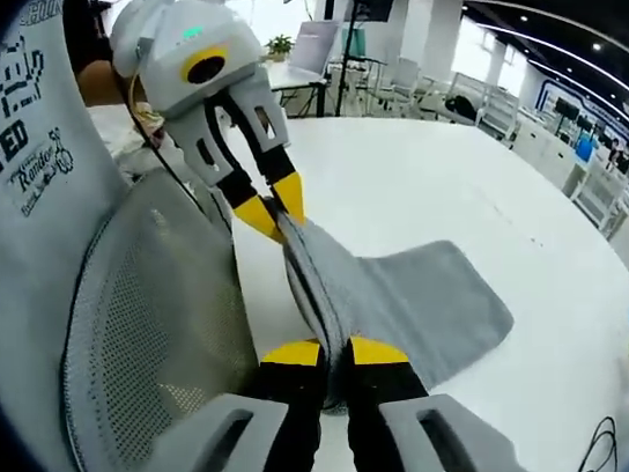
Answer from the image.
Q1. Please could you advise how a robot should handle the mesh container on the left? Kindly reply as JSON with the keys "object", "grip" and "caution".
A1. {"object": "mesh container", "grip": "hold it gently by the rim", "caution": "avoid squeezing or snagging the mesh sides"}

Q2. Which lies at the greater depth: the towel at column 408, row 307 or the surface at column 441, row 57? Answer in a sentence.
A2. The farther one is the surface at column 441, row 57.

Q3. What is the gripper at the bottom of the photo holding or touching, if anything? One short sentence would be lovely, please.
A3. It is holding a folded part of a grey cloth between its yellow-tipped jaws.

Q4. how far away is the surface at column 367, row 226 from the camera in this shot
Use millimeters. Tell me briefly.
A4. Roughly 405 mm from the viewpoint.

Q5. Quick one: depth of the surface at column 155, row 285? Use millimeters. Answer in a sentence.
A5. I'd say 194 mm.

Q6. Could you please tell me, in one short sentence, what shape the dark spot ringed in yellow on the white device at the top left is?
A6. It looks oval.

